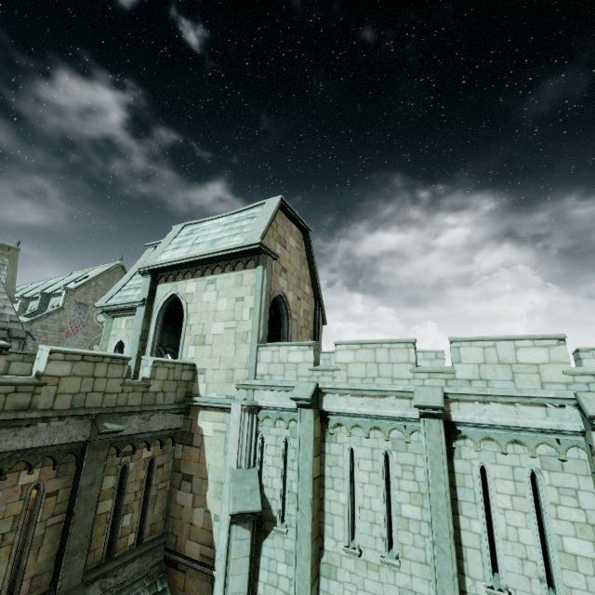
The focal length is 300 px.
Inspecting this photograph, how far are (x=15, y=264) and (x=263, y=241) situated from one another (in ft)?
96.6

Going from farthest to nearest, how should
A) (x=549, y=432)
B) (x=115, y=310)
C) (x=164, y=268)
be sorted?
(x=115, y=310) > (x=164, y=268) > (x=549, y=432)

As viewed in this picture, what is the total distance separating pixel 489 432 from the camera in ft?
23.4

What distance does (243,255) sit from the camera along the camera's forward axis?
38.4 ft

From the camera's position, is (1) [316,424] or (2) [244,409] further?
(2) [244,409]

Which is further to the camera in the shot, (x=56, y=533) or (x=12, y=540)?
(x=56, y=533)

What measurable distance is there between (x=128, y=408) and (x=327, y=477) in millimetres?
6246

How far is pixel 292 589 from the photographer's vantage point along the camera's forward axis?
25.2 ft

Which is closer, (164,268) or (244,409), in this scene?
(244,409)

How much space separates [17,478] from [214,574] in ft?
20.0

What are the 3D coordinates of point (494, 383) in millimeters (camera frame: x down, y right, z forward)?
(2084, 4766, 7211)

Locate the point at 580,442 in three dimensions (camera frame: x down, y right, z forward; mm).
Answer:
(3127, 6085, 6395)

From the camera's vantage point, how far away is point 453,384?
7.58 meters

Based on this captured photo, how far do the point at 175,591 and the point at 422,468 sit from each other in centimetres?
895

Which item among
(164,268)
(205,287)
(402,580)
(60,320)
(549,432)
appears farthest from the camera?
(60,320)

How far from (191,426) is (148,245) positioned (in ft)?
38.7

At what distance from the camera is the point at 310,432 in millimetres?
8531

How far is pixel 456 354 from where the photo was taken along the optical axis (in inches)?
305

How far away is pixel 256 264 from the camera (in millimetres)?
11648

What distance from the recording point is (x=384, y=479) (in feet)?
26.0

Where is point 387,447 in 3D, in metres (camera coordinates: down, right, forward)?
(4.07, 2.43, 8.06)

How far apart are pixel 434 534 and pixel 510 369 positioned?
4.15 meters

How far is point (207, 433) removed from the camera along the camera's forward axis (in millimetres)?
10570
